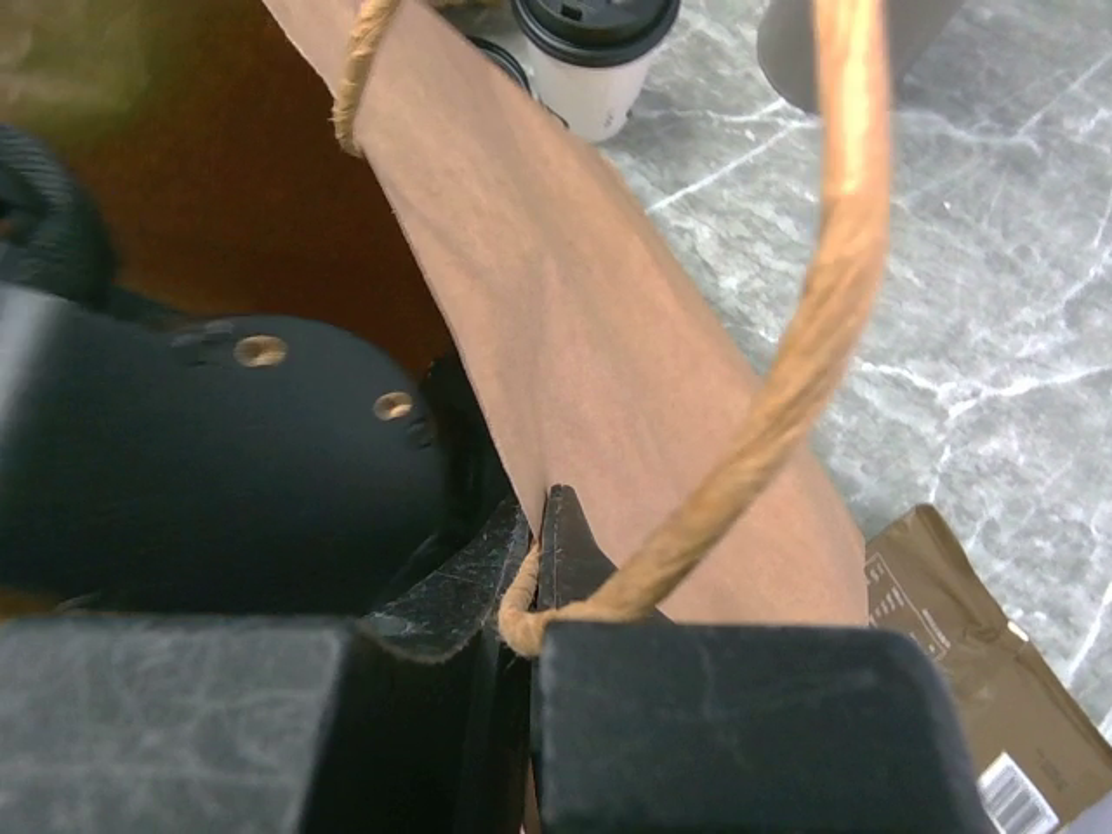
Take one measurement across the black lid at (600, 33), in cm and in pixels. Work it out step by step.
Physical size ~ 7.4 cm
Edge pixels: (525, 33), (666, 33)
Apparent size = 666 - 525 = 141 px
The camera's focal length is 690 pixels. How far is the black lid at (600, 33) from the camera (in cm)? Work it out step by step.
Distance = focal length * physical size / apparent size = 690 * 7.4 / 141 = 36.2 cm
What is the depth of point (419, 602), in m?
0.083
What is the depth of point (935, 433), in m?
0.437
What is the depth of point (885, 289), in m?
0.450
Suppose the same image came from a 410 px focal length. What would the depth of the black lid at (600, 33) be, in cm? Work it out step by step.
Distance = focal length * physical size / apparent size = 410 * 7.4 / 141 = 21.5 cm
